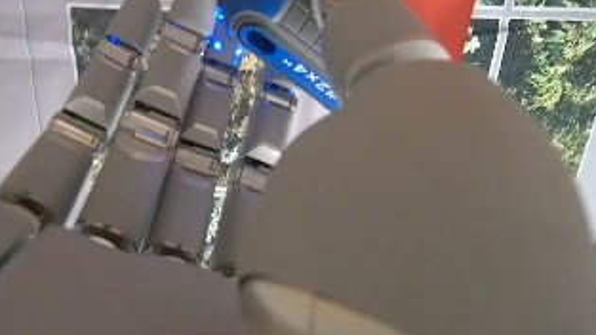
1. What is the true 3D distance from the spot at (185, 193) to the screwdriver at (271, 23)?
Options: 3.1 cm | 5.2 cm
5.2 cm
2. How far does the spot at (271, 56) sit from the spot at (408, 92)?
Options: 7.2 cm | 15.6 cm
7.2 cm
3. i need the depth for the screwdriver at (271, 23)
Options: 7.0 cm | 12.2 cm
12.2 cm
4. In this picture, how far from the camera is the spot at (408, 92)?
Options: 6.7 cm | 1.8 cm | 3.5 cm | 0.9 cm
6.7 cm
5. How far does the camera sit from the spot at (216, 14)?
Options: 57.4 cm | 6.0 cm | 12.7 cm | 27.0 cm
12.7 cm
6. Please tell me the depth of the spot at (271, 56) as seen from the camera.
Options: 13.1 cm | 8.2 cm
13.1 cm
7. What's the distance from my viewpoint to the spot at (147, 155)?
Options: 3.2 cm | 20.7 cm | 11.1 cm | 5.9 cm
11.1 cm
